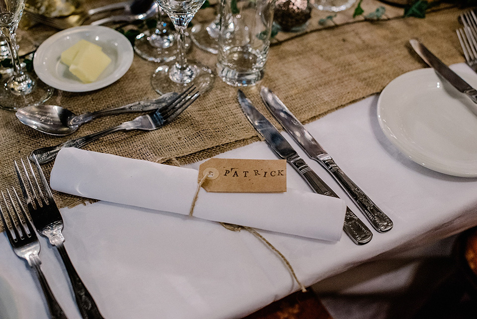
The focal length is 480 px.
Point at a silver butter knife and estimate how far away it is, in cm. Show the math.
Location: (301, 167)
Edge pixels: (237, 94), (368, 242)
Size in the image = sqrt((368 - 237)**2 + (242 - 94)**2) = 198 px
True size ~ 17.8 cm
Depth = focal length * true size / size in the image = 480 * 17.8 / 198 = 43.2 cm
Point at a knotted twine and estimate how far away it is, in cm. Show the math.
Location: (248, 230)
Edge pixels: (197, 189), (306, 288)
Size in the image = sqrt((306 - 197)**2 + (288 - 189)**2) = 147 px
True size ~ 11.8 cm
Depth = focal length * true size / size in the image = 480 * 11.8 / 147 = 38.5 cm
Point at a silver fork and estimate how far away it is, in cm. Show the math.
Location: (129, 125)
Edge pixels: (30, 158), (198, 95)
Size in the image = sqrt((198 - 30)**2 + (158 - 95)**2) = 179 px
True size ~ 17.3 cm
Depth = focal length * true size / size in the image = 480 * 17.3 / 179 = 46.4 cm
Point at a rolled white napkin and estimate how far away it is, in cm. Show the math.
Location: (183, 193)
Edge pixels: (53, 167), (342, 223)
Size in the image = sqrt((342 - 53)**2 + (223 - 167)**2) = 294 px
True size ~ 23.4 cm
Depth = focal length * true size / size in the image = 480 * 23.4 / 294 = 38.2 cm
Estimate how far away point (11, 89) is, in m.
0.485
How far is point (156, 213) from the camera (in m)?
0.389
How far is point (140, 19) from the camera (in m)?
0.578
